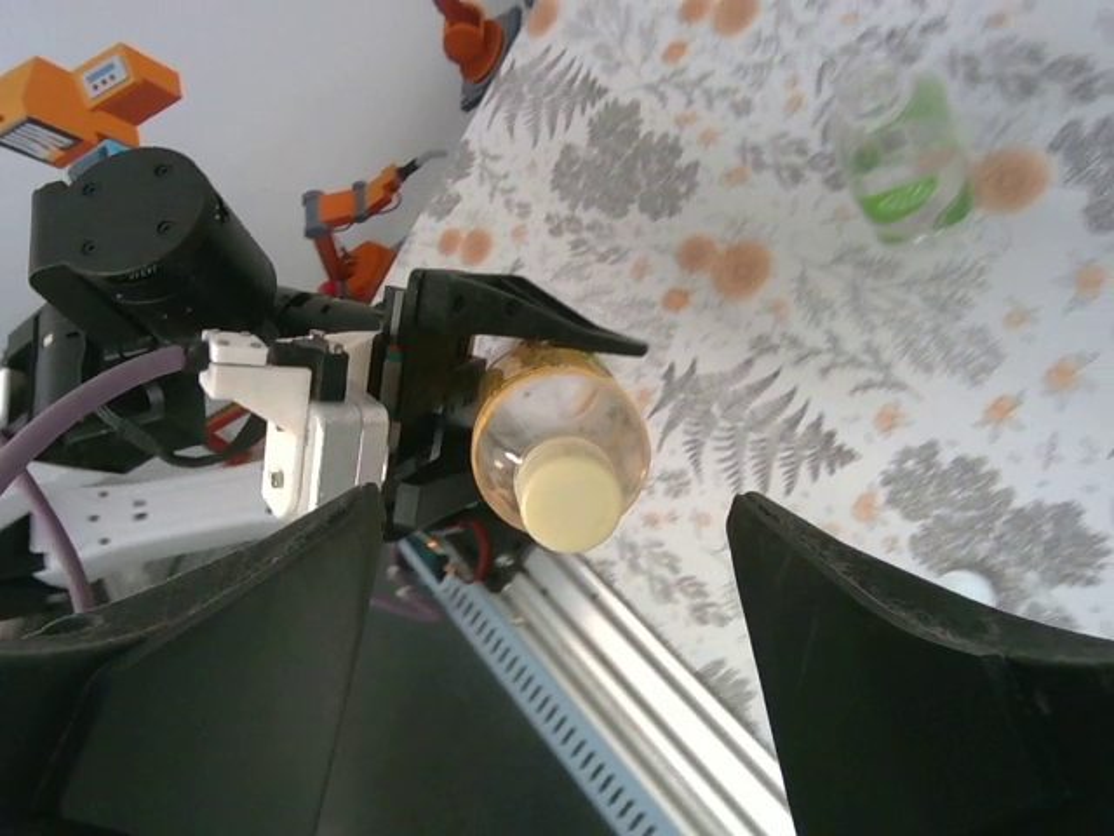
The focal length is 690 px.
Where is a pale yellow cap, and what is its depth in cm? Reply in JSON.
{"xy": [573, 497], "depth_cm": 19.4}
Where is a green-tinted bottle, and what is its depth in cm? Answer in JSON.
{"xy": [904, 155], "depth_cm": 34.6}
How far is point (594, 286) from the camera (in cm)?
59.2
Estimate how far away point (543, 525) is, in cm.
19.5
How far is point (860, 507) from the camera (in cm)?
44.0
